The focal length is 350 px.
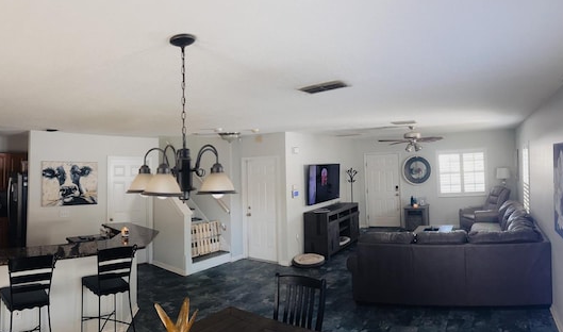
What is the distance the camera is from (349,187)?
30.5ft

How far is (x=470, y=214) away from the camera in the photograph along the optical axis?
26.4 ft

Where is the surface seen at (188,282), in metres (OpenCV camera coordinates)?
(-1.46, 1.84, 5.45)

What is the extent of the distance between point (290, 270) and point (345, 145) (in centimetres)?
417

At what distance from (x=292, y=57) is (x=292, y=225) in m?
4.57

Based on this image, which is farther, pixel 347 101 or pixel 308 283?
pixel 347 101

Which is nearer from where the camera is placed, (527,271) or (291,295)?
(291,295)

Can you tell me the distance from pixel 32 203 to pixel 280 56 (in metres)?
5.27

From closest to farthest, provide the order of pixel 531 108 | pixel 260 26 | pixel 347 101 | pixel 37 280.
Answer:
pixel 260 26 < pixel 37 280 < pixel 347 101 < pixel 531 108

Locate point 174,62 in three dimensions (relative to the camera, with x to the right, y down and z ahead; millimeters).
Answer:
(-684, -659, 2257)

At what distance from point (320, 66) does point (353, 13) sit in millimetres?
793

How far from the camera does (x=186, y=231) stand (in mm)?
5958

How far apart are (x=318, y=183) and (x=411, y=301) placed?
3408 millimetres

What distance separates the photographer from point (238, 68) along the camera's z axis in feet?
7.92

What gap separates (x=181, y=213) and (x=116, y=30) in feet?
15.1

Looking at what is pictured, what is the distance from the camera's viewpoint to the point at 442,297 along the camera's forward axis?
13.4ft

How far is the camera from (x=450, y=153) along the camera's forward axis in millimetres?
8848

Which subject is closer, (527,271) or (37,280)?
(37,280)

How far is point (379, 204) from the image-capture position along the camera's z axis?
9568mm

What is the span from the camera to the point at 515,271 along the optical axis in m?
3.95

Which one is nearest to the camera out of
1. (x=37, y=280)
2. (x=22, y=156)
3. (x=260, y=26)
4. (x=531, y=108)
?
(x=260, y=26)

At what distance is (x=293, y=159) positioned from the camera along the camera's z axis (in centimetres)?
654

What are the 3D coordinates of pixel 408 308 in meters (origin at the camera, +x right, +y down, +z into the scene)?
(1.54, 1.73, 4.16)
